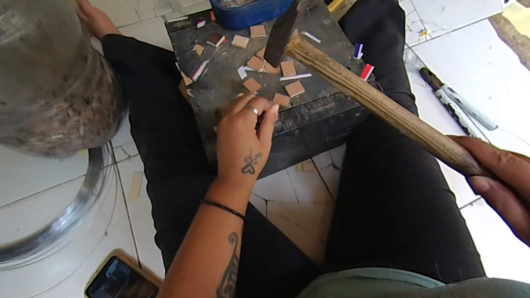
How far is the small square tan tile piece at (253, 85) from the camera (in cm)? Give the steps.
Opposite edges: (246, 79), (257, 90)
Real span ≈ 2.4 cm
Apparent span = √((257 - 246)² + (90 - 79)²) = 16 px
Focal length ≈ 240 px
Depth = focal length × real span / apparent span = 240 × 2.4 / 16 = 36.0 cm
